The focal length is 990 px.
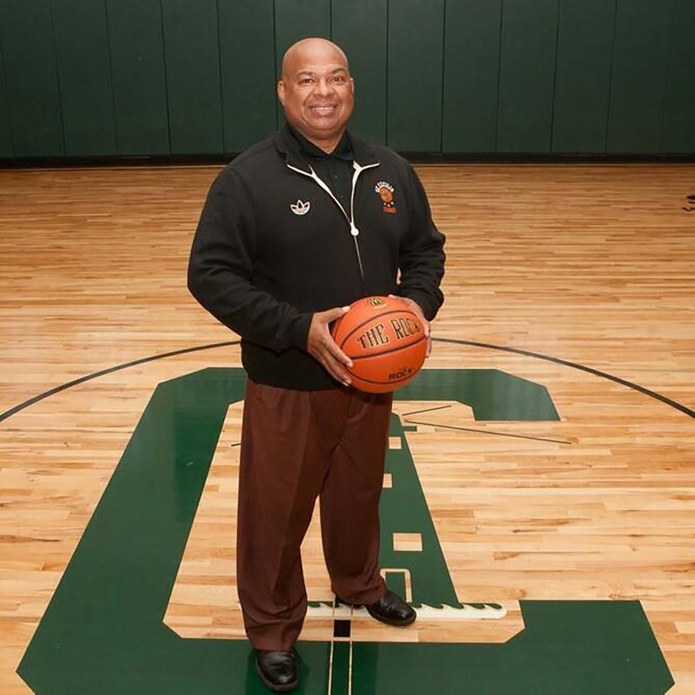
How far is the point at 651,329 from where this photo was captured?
6086 millimetres

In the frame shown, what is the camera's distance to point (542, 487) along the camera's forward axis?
401 cm

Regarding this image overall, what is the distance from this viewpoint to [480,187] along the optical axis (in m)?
11.4

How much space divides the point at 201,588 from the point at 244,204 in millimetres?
1466

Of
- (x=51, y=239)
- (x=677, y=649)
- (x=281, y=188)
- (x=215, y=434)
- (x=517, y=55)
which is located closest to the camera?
(x=281, y=188)

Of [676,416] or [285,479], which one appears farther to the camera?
[676,416]

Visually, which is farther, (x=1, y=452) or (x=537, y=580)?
(x=1, y=452)

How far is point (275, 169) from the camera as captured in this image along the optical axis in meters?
2.46

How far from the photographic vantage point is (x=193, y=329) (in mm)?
6102

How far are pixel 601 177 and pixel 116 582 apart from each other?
9860 mm

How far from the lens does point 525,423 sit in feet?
15.3

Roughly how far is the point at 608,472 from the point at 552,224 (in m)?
5.52

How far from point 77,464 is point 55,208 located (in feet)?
21.8

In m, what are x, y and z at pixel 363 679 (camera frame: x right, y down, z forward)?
(0.04, 0.95, 2.82)

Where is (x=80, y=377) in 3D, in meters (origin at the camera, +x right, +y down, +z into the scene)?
(-1.42, 0.16, 5.27)

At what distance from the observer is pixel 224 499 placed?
3.92 metres

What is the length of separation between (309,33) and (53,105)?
3443 millimetres

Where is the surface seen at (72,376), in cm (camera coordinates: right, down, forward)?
(-147, 16, 529)

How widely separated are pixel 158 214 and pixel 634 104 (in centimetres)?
646

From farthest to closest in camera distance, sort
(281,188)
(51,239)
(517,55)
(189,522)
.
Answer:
(517,55), (51,239), (189,522), (281,188)

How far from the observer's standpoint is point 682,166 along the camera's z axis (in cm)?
1274

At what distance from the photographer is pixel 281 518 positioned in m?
2.70

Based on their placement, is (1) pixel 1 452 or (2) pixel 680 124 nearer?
(1) pixel 1 452
